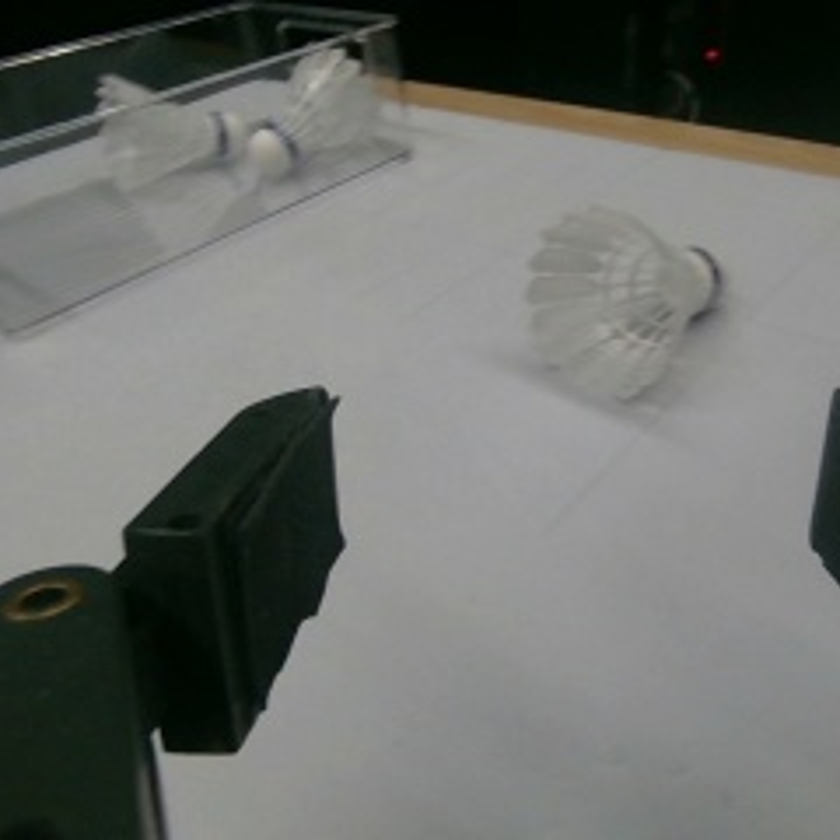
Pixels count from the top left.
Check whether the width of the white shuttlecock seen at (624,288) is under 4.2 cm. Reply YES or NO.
NO
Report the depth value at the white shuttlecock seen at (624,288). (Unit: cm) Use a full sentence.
Relative to the camera, the white shuttlecock seen at (624,288) sits at a depth of 26.1 cm.
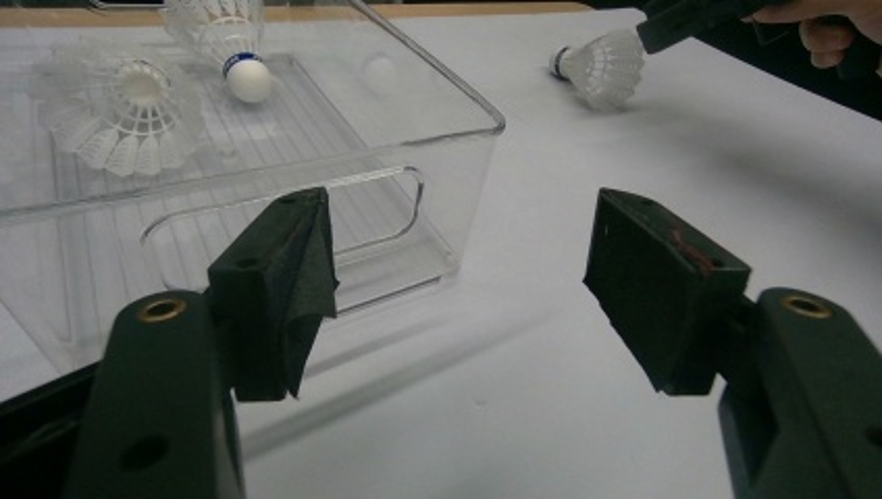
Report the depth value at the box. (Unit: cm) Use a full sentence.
Relative to the camera, the box sits at a depth of 28.5 cm.
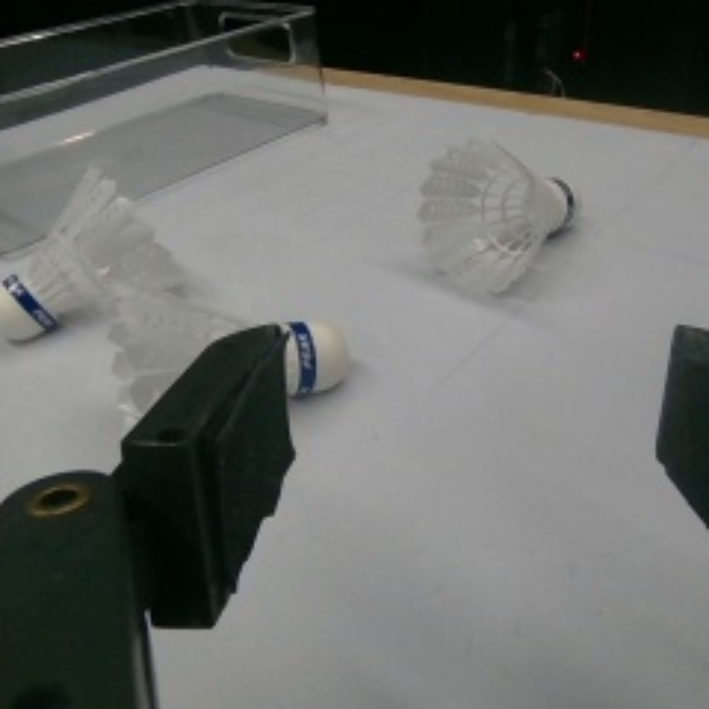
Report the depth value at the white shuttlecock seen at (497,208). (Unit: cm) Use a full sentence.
Relative to the camera, the white shuttlecock seen at (497,208) sits at a depth of 27.9 cm.
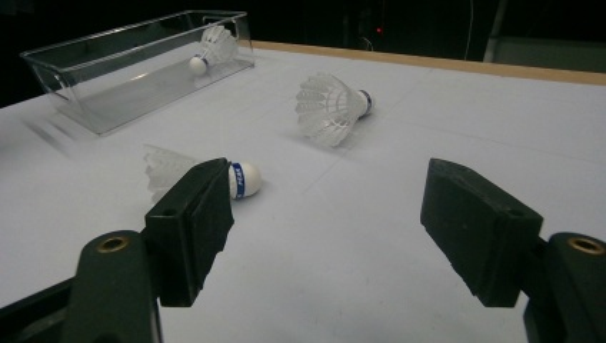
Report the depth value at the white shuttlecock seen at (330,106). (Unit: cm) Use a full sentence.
Relative to the camera, the white shuttlecock seen at (330,106) sits at a depth of 28.0 cm.
